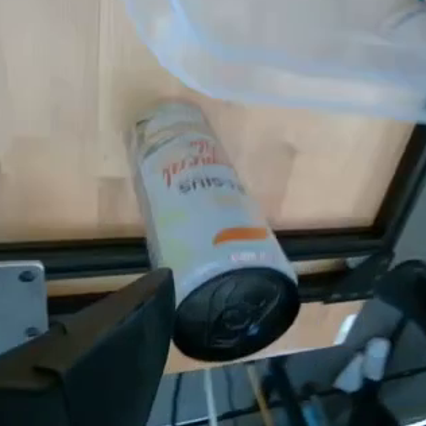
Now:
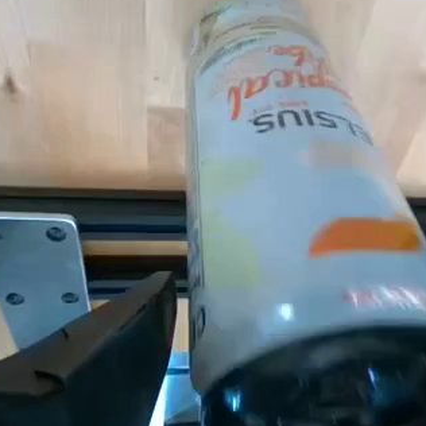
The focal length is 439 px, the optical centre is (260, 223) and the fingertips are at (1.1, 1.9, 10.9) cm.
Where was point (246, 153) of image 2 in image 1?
[177, 206]
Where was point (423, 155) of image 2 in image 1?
[296, 200]
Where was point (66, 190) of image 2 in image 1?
[34, 243]
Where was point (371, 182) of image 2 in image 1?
[242, 211]
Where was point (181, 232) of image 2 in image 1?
[126, 268]
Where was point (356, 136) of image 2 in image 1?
[234, 189]
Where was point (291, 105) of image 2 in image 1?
[199, 176]
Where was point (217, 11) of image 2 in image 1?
[148, 118]
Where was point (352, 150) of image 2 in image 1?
[232, 197]
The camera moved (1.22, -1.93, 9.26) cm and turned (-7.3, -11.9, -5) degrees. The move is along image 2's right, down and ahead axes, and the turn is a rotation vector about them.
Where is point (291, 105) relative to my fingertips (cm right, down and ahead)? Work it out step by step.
Match in image 1: (199, 176)
Lens distortion: small
With the camera's turn undone = (199, 176) rotated by (7.3, 11.9, 5) degrees = (297, 117)
Parallax in y = 117 - 105 = 12 px
Pixels from centre = 117 - 223 = -106 px
Depth = (focal length * move down - pixels from centre * move ahead) / parallax = (439 * (-1.93) - (-106) * 9.26) / 12 = (-847.27 - (-981.56)) / 12 = 134.29 / 12 = 11.2 cm
Right of the camera = (x - centre x) * depth / focal length = (291 - 260) * 11.2 / 439 = 0.8 cm
Down from the camera = (y - centre y) * depth / focal length = (105 - 223) * 11.2 / 439 = -3.0 cm
Offset = (right, down, depth) - fingertips = (0.8, -3.0, 11.2) - (1.1, 1.9, 10.9) = (-0.3, -4.9, 0.3) cm
Between the fingers? no
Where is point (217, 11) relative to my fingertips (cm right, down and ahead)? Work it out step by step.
Match in image 1: (148, 118)
Lens distortion: small
With the camera's turn undone = (148, 118) rotated by (7.3, 11.9, 5) degrees = (251, 55)
Parallax in y = 55 - 11 = 44 px
Pixels from centre = 55 - 223 = -168 px
Depth = (focal length * move down - pixels from centre * move ahead) / parallax = (439 * (-1.93) - (-168) * 9.26) / 44 = (-847.27 - (-1555.68)) / 44 = 708.41 / 44 = 16.1 cm
Right of the camera = (x - centre x) * depth / focal length = (217 - 260) * 16.1 / 439 = -1.6 cm
Down from the camera = (y - centre y) * depth / focal length = (11 - 223) * 16.1 / 439 = -7.8 cm
Offset = (right, down, depth) - fingertips = (-1.6, -7.8, 16.1) - (1.1, 1.9, 10.9) = (-2.7, -9.7, 5.2) cm
Between the fingers? no
